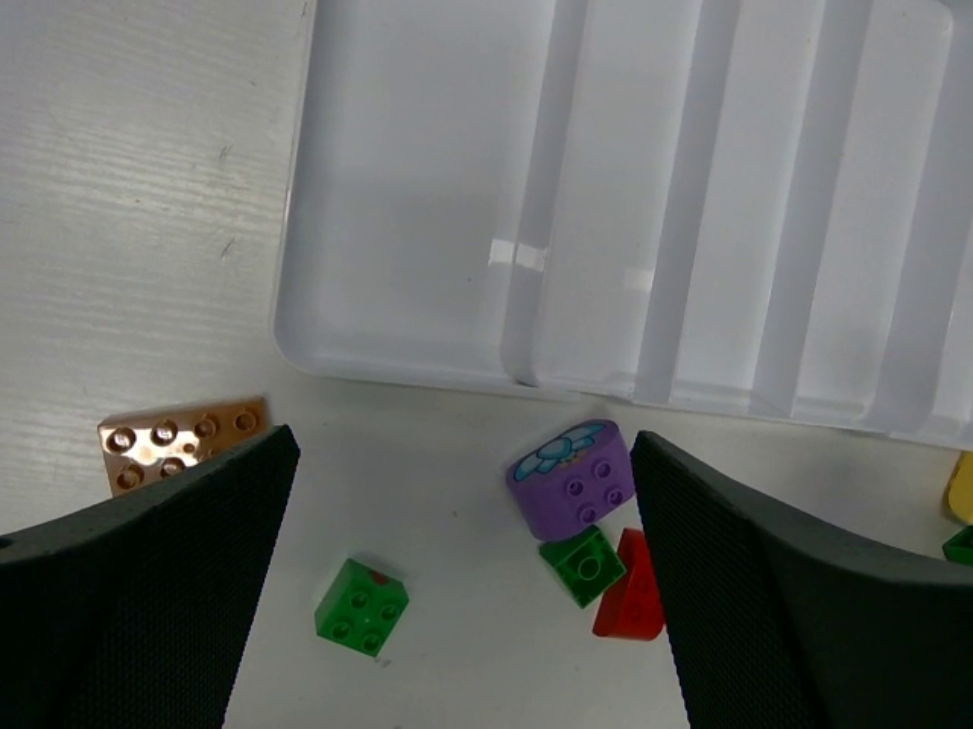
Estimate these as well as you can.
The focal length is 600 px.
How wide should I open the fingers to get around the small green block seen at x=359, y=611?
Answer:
Best guess: 0.035 m.
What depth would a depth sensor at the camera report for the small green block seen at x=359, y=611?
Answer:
It's 0.269 m away.
